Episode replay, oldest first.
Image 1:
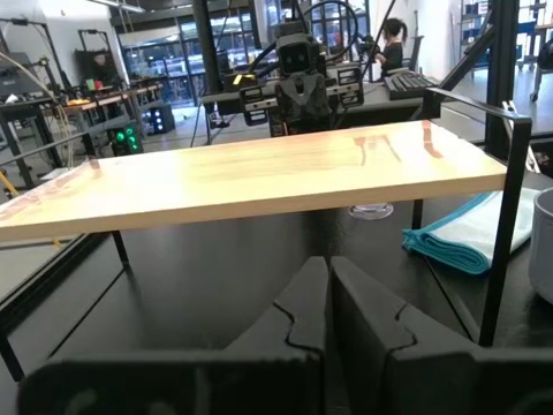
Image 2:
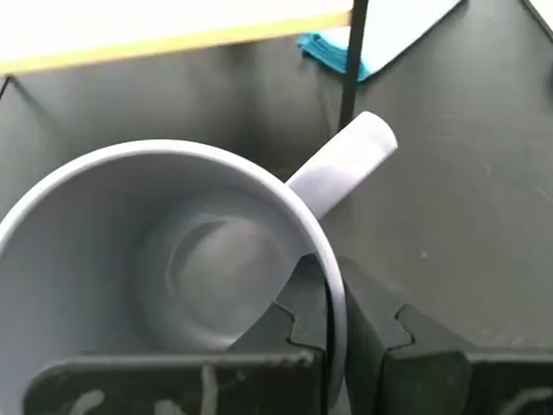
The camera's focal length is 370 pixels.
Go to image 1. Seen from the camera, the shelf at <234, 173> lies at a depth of 32 cm.
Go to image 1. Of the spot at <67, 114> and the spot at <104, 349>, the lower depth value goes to the spot at <104, 349>.
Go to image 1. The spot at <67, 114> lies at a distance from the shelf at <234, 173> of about 469 cm.
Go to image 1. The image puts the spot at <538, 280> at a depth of 31 cm.
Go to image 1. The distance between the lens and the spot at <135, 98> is 420 cm.
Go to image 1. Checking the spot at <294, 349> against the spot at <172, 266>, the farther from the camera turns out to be the spot at <172, 266>.
